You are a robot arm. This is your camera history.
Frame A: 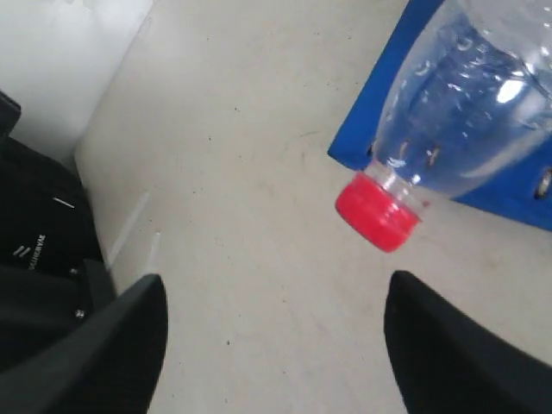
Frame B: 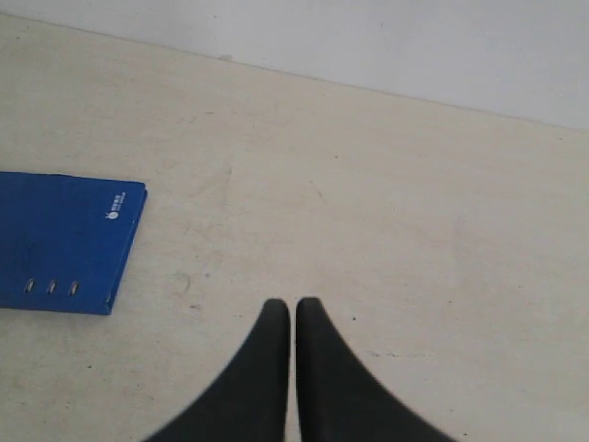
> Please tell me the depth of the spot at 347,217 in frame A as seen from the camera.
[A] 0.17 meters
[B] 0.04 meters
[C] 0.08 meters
A
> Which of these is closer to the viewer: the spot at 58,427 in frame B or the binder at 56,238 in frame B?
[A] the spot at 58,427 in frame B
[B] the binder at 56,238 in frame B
A
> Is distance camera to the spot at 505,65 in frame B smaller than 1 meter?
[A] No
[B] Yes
B
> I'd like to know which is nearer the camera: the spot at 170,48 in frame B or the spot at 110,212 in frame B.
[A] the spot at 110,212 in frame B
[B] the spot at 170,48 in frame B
A
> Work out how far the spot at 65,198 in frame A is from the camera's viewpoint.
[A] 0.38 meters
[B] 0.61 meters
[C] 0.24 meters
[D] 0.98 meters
B
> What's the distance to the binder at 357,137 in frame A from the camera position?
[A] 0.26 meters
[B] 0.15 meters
A
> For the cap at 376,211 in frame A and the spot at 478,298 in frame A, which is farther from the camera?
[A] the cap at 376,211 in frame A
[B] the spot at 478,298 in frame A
B
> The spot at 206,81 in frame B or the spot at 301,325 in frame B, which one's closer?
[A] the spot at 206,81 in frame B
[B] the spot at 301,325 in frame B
B
